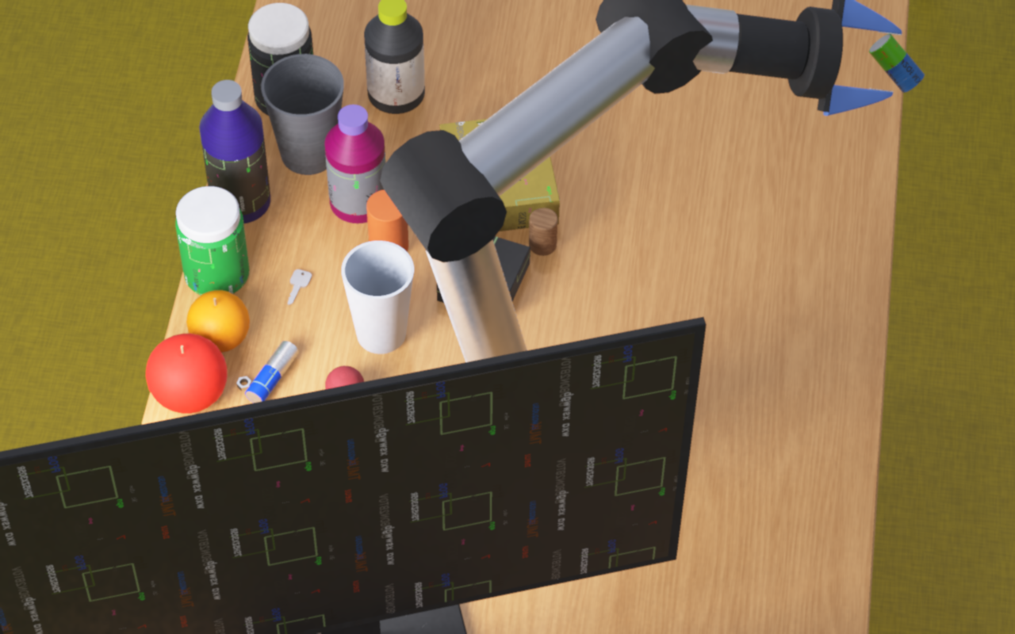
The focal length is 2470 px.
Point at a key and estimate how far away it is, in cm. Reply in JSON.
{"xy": [298, 283], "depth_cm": 256.8}
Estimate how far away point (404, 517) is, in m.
2.10
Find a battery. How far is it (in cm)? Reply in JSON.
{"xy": [272, 372], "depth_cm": 248.3}
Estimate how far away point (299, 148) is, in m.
2.61
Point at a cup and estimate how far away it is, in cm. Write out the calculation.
Location: (379, 293)
Endpoints: (377, 241), (377, 353)
Span in pixels = 353 − 241 = 112 px
Physical span ≈ 11.9 cm
Depth = focal length × physical span ÷ span in pixels = 2470 × 11.9 ÷ 112 = 262.4 cm
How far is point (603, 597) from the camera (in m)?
2.36
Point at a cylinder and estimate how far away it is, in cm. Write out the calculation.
Location: (543, 231)
Endpoints: (543, 208), (543, 255)
Span in pixels = 255 − 208 = 47 px
Physical span ≈ 5.2 cm
Depth = focal length × physical span ÷ span in pixels = 2470 × 5.2 ÷ 47 = 273.3 cm
